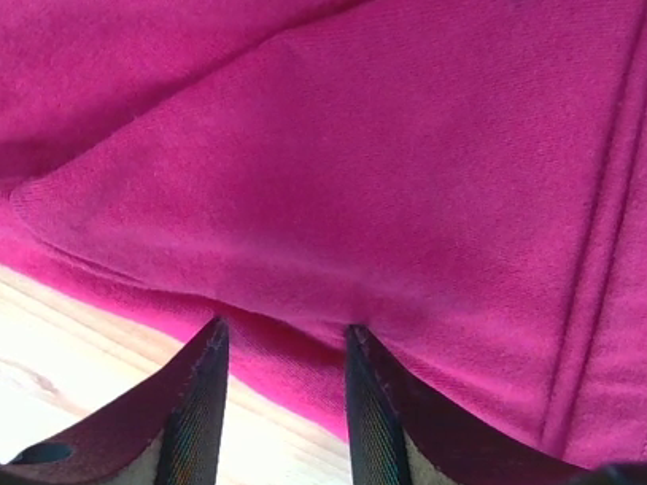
Figure out whether the spot at pixel (245,442) or the spot at pixel (388,317) is nearer the camera. Use a full sentence.

In the comparison between the spot at pixel (388,317) and the spot at pixel (245,442), the closer to the camera is the spot at pixel (388,317).

Would you say the spot at pixel (625,226) lies more than 3.5 inches from where the camera is?

Yes.

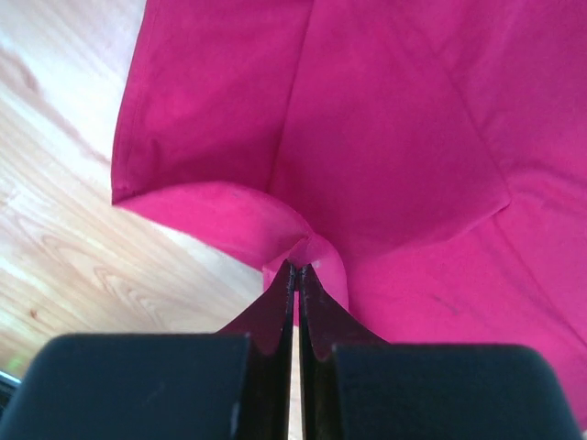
Figure out whether the spot at pixel (138,100) or the spot at pixel (528,191) is nearer the camera. Use a full sentence.

In the comparison between the spot at pixel (528,191) and the spot at pixel (138,100), the closer to the camera is the spot at pixel (138,100).

Would you say the spot at pixel (179,225) lies more than 8 inches from where the camera is?

Yes.

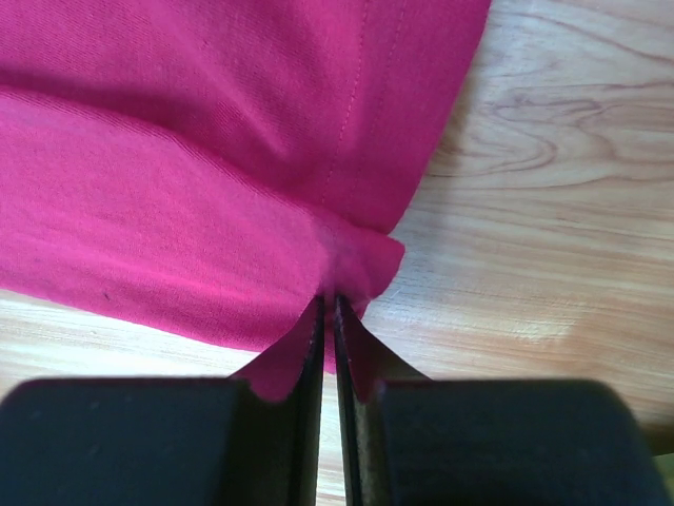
Figure out whether the spot at pixel (163,471) or the spot at pixel (344,34) is nearer the camera. Use a full sentence.

In the comparison between the spot at pixel (344,34) and the spot at pixel (163,471), the closer to the camera is the spot at pixel (163,471).

Would you say the spot at pixel (557,191) lies more than 2 inches from where the camera is?

Yes.

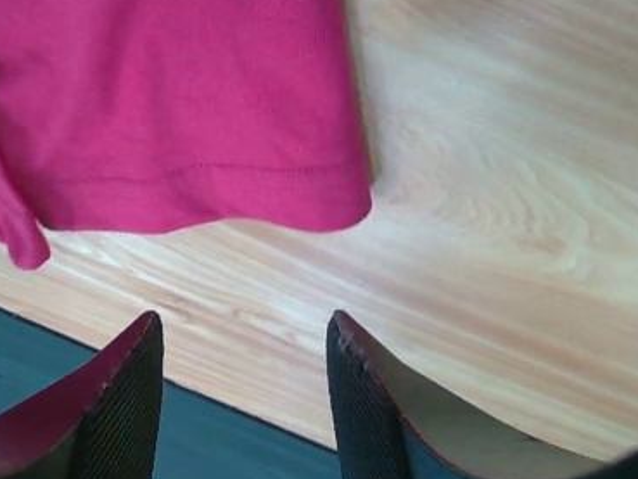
Figure out whether the spot at pixel (140,118) or the spot at pixel (379,421) is nearer the camera. Use a full sentence.

In the comparison between the spot at pixel (379,421) and the spot at pixel (140,118), the closer to the camera is the spot at pixel (379,421).

Would you say the spot at pixel (151,253) lies more than 6 inches from where the camera is?

Yes.

